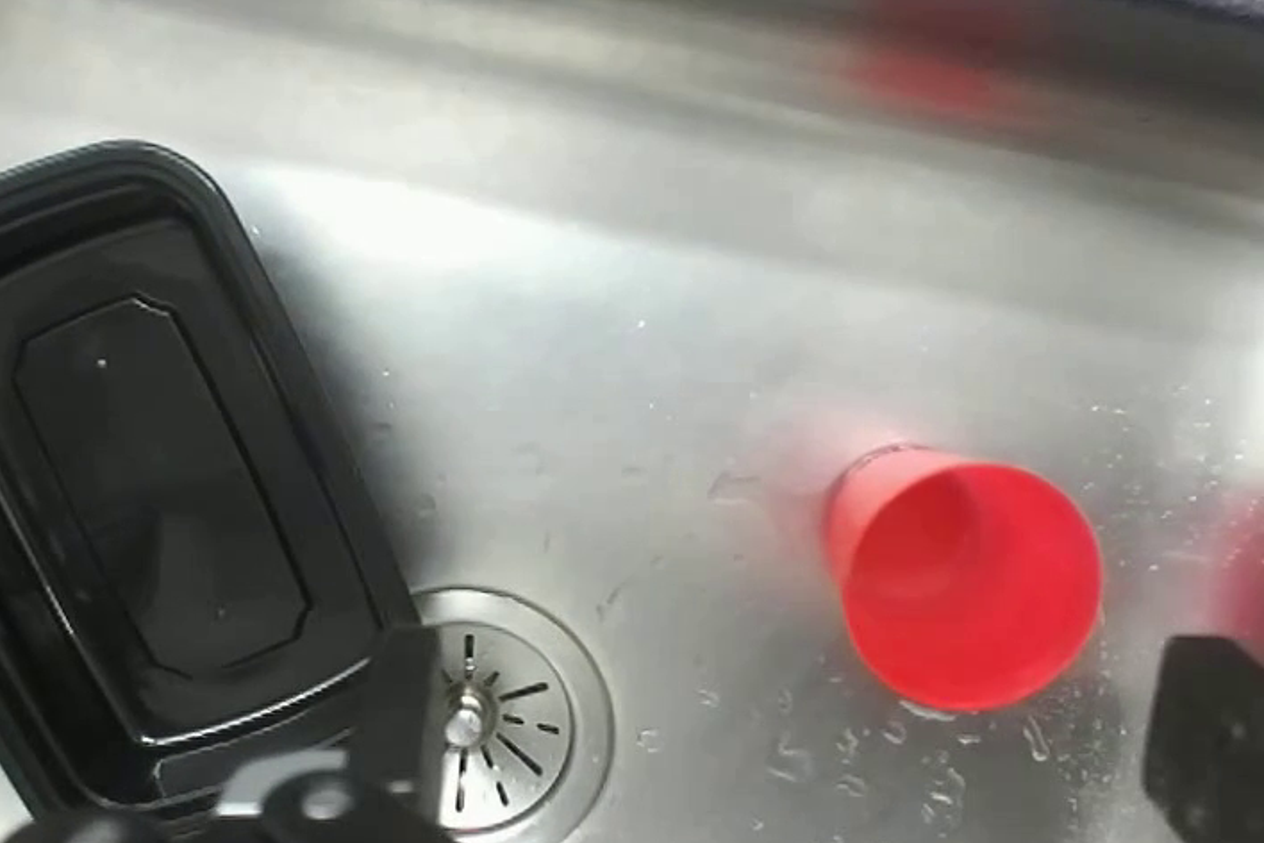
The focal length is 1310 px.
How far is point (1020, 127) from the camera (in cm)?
42.5
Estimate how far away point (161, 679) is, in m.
0.47
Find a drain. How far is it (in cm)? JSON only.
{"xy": [502, 726], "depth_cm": 48.2}
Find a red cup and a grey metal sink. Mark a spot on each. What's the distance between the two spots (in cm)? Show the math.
Red cup: at (966, 583), depth: about 40.9 cm
Grey metal sink: at (582, 317), depth: about 44.4 cm
Difference across the image: about 14.8 cm
Depth difference = 44.4 - 40.9 = 3.5 cm
Total distance = sqrt(difference across the image^2 + depth difference^2) = sqrt(14.8^2 + 3.5^2) = 15.2 cm
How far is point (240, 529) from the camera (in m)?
0.46
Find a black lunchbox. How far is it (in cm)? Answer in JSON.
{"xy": [154, 477], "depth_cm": 45.7}
